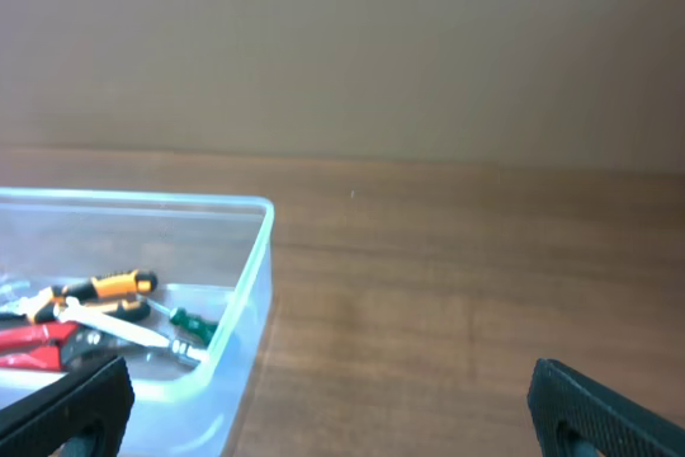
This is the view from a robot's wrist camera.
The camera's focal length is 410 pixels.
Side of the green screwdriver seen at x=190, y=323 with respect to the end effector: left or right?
left

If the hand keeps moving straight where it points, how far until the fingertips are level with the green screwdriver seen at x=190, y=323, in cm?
~20.2 cm

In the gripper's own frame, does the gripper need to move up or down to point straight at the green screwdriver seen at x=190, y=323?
down

